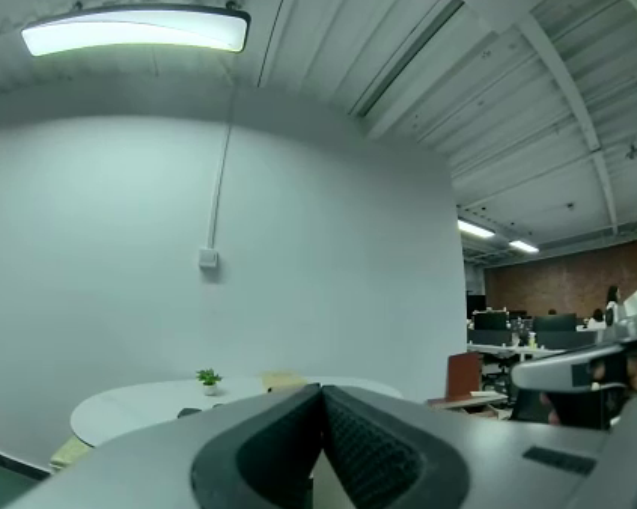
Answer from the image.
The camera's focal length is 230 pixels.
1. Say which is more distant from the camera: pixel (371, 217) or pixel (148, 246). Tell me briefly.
Of pixel (371, 217) and pixel (148, 246), the more distant from the viewpoint is pixel (371, 217).
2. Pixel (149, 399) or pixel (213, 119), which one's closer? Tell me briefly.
Out of pixel (213, 119) and pixel (149, 399), closest to the camera is pixel (149, 399).
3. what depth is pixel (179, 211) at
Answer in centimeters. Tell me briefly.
From the lens, pixel (179, 211) is about 108.5 cm away.
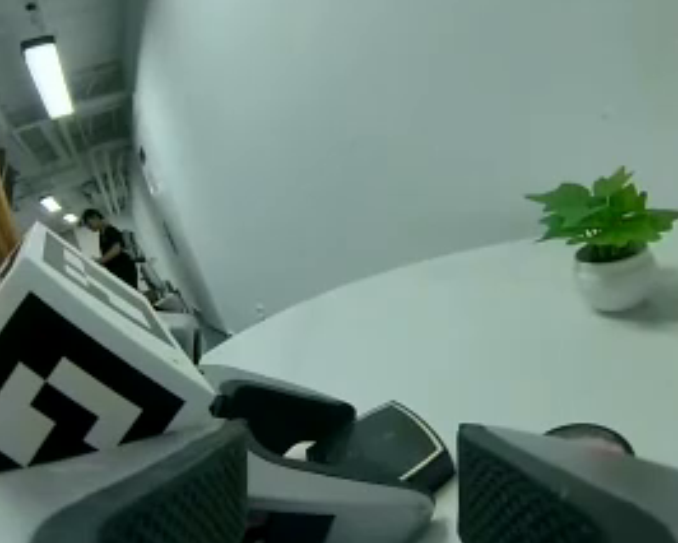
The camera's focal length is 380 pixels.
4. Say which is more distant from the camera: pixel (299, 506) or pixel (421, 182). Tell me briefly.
Of pixel (299, 506) and pixel (421, 182), the more distant from the viewpoint is pixel (421, 182).
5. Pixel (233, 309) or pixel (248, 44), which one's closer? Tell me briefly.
Out of pixel (248, 44) and pixel (233, 309), closest to the camera is pixel (248, 44).
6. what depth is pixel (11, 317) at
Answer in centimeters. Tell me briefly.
From the lens, pixel (11, 317) is about 8.1 cm away.
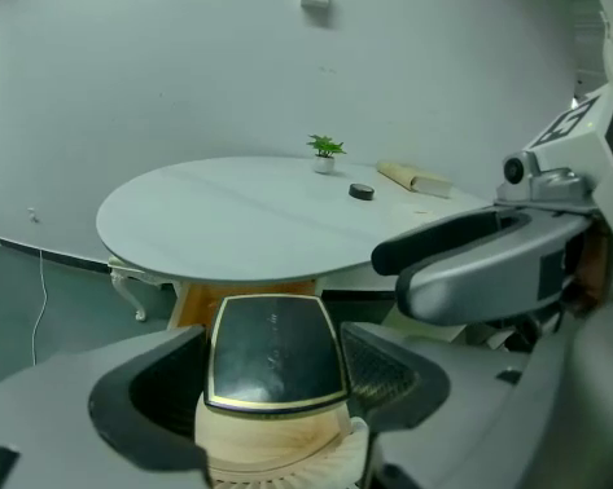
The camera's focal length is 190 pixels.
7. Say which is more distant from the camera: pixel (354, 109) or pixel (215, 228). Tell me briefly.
Of pixel (354, 109) and pixel (215, 228), the more distant from the viewpoint is pixel (354, 109).
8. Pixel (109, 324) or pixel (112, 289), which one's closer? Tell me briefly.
Out of pixel (112, 289) and pixel (109, 324), closest to the camera is pixel (109, 324).
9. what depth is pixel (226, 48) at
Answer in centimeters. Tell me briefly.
From the lens, pixel (226, 48) is about 42.7 cm away.
